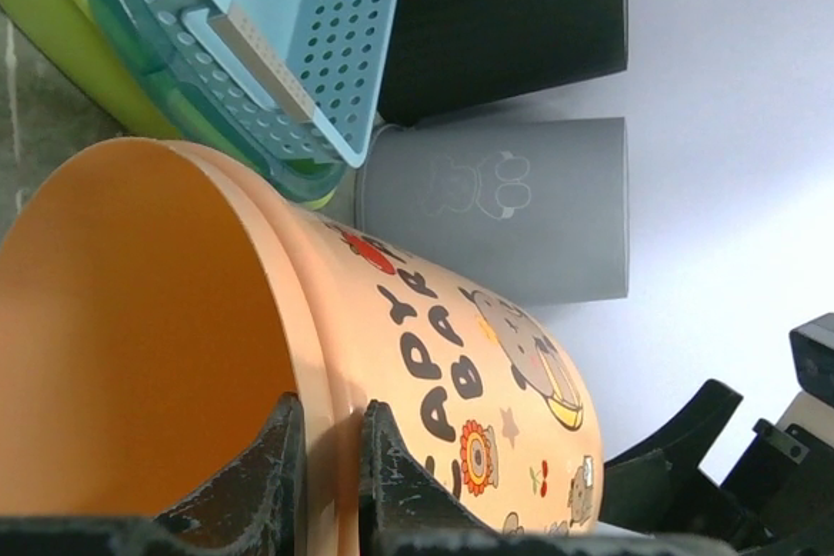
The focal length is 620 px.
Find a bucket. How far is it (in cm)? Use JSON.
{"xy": [182, 300], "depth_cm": 24.6}
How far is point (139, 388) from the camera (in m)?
0.257
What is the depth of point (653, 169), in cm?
77.5
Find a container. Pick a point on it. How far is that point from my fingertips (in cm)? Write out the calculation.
Where the fingertips would meet: at (342, 409), depth ≈ 14.9 cm
Container: at (493, 197), depth ≈ 62.9 cm
Ahead = object depth - fingertip depth = 62.9 - 14.9 = 48.0 cm
Right of the fingertips ≈ 13.4 cm
Down from the fingertips ≈ -15.9 cm
Total distance = sqrt(ahead^2 + right^2 + down^2) = sqrt(48.0^2 + 13.4^2 + (-15.9)^2) = 52.3 cm
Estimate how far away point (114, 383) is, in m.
0.258
